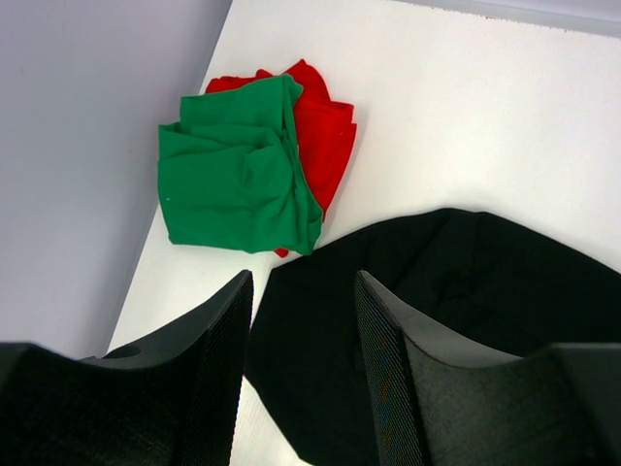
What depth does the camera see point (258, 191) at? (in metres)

0.475 metres

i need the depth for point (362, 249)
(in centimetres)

49.3 centimetres

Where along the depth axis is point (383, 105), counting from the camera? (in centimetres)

51.7 centimetres

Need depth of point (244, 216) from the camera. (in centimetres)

49.9 centimetres

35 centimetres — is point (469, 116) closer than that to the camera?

nope

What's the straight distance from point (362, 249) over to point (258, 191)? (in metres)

0.151 metres

